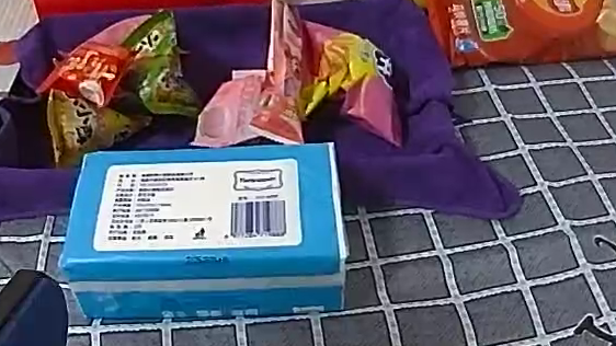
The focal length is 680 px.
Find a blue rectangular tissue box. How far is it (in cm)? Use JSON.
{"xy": [170, 233], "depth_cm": 34.7}
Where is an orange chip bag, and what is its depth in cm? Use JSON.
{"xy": [517, 7], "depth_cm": 56.7}
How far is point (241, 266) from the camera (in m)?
0.342
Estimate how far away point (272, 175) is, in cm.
38.1
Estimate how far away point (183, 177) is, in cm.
37.8
